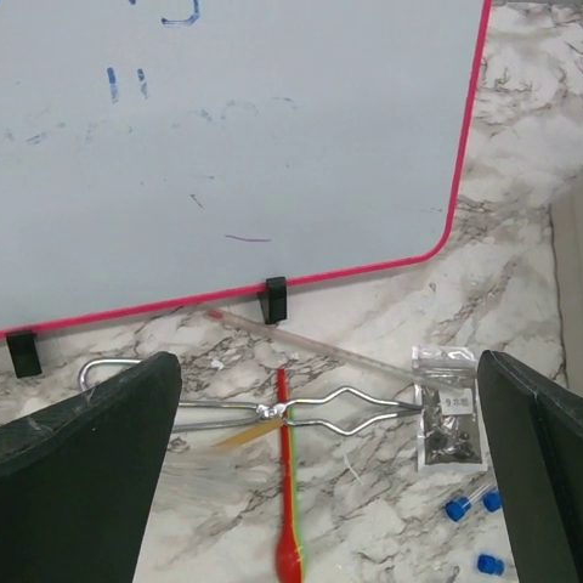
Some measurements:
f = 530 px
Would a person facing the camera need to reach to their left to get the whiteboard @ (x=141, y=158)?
no
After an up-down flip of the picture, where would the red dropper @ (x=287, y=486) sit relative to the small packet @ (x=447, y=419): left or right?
left
